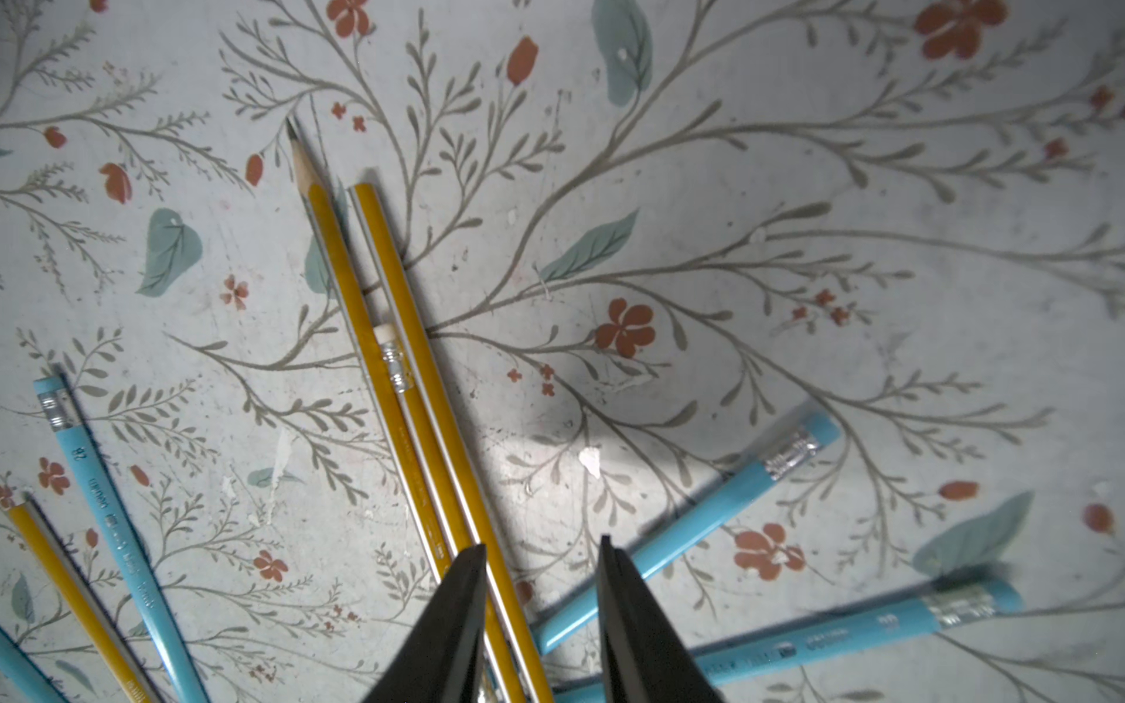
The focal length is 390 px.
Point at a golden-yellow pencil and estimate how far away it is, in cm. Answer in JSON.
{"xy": [416, 345], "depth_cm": 11.5}
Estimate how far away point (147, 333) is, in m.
0.140
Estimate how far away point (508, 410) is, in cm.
12.1
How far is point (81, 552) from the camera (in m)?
0.176
